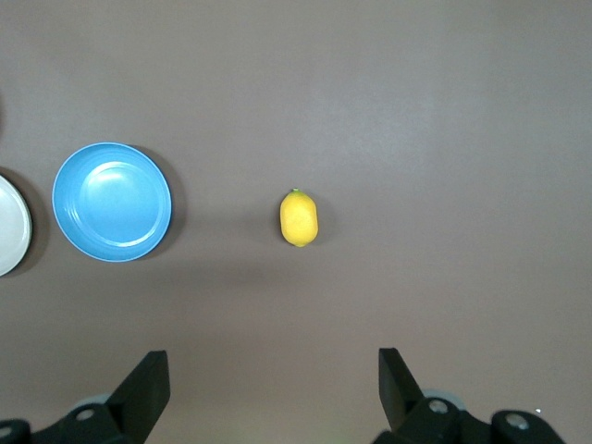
1. Can you measure the spot at pixel <189, 206> to the spot at pixel <279, 168>? Use centimetres. Roughly is fine.
Straight line: 17 centimetres.
2. Work out how far the spot at pixel <496, 119> is from the camera's viewpoint. Use centimetres. Roughly is fine.
Roughly 57 centimetres from the viewpoint.
3. How far away from the viewer does the spot at pixel <279, 168> sit? Use centimetres. Roughly is fine.
Its depth is about 59 centimetres.
4. Depth estimate for the spot at pixel <51, 52>, please. Use centimetres. Roughly is fine.
58 centimetres or so.
5. What's the spatial distance between the spot at pixel <135, 98> and the spot at pixel <145, 179>? Use centimetres. Roughly is fine.
Roughly 13 centimetres.
